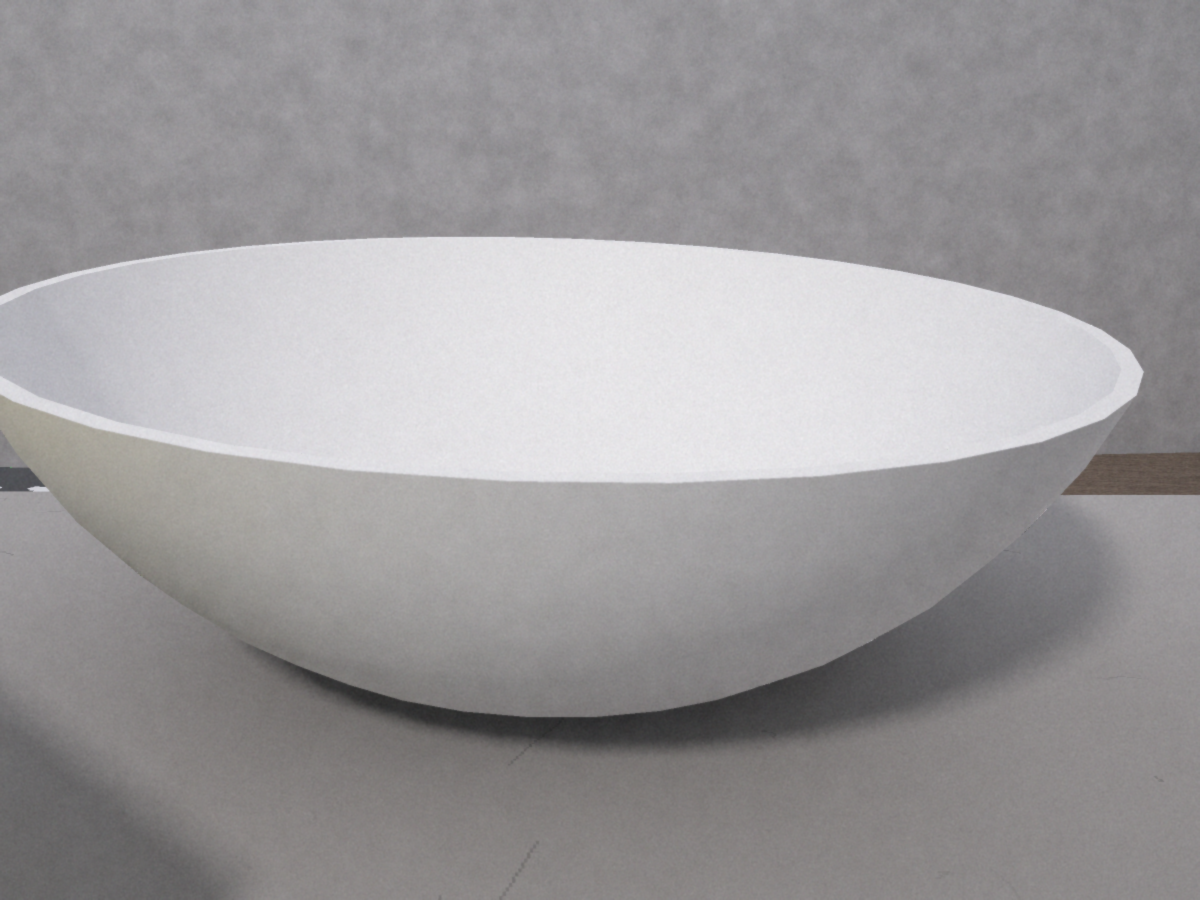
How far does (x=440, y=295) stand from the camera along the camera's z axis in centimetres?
28.7

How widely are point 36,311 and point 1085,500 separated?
0.229 m

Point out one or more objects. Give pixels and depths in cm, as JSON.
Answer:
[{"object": "bowl", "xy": [550, 397], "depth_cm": 28.4}]

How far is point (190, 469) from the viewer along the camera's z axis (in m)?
0.130

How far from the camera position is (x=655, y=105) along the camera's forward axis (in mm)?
2495

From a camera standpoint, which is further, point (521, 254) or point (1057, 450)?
point (521, 254)

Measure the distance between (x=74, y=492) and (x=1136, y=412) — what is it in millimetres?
3058

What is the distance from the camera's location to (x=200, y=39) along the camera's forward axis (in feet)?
7.585

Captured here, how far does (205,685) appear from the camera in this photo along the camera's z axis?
0.190 metres

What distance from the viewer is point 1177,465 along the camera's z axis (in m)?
2.852

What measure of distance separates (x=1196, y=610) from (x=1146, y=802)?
76mm

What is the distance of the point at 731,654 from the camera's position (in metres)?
0.149

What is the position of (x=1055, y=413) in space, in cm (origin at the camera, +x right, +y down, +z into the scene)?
(7.5, -0.6, 20.3)

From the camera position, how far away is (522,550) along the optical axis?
12.8 cm

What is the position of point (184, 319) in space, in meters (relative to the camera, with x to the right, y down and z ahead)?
(-0.083, -0.026, 0.247)

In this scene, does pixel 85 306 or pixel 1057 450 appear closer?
pixel 1057 450

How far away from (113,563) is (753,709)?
4.97 inches
